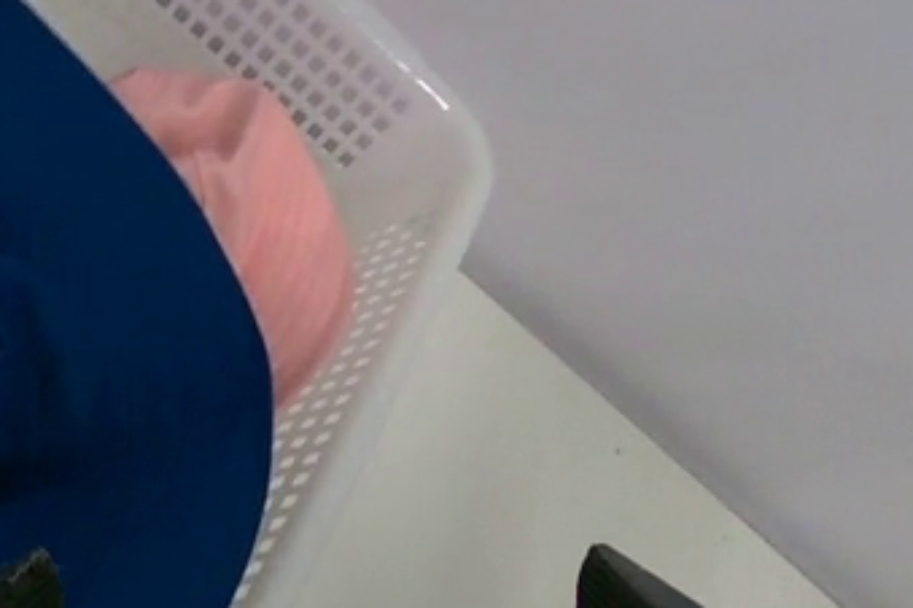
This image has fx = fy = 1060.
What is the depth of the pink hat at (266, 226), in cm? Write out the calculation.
Real span ≈ 13.3 cm
Endpoints: (187, 73), (330, 350)
Span in the image = √((330 − 187)² + (350 − 73)²) = 312 px
Depth = focal length × real span ÷ span in the image = 1060 × 13.3 ÷ 312 = 45.2 cm
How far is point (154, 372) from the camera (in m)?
0.379
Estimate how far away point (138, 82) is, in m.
0.439
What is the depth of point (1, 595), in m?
0.124
